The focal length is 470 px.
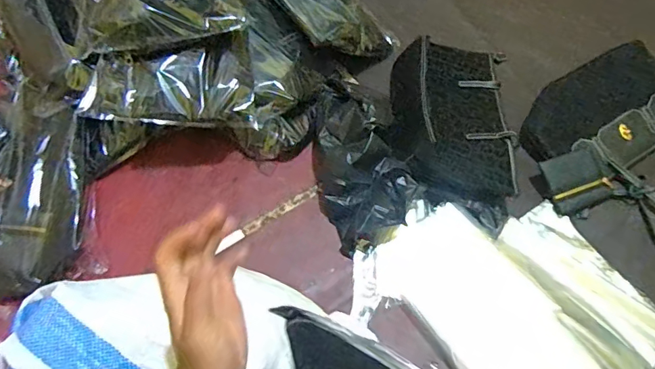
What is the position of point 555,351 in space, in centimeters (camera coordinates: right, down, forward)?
(37.5, 27.2, 74.6)

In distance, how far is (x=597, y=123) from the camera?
947 millimetres

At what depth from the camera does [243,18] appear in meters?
0.805

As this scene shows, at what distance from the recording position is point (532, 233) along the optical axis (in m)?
0.846

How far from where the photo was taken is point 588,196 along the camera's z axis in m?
0.874

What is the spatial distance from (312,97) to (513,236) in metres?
0.454

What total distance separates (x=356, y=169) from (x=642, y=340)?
0.567 meters

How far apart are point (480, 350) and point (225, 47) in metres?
0.680

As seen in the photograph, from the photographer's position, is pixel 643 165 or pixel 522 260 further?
pixel 643 165

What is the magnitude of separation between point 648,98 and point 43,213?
119.3 cm

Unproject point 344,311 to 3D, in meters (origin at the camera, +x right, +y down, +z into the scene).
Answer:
(0.030, 0.211, 0.787)

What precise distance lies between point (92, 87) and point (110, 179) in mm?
160

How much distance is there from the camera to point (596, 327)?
30.78 inches

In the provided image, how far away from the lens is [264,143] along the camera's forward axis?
860 mm

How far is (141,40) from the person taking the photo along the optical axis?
2.578 ft

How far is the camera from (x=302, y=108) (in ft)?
2.916

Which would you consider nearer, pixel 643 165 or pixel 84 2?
pixel 84 2

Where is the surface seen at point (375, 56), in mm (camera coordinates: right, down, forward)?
(106, -278, 1005)

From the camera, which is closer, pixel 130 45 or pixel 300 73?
pixel 130 45

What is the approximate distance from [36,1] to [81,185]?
1.147 feet

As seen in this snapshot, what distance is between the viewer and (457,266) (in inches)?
32.48
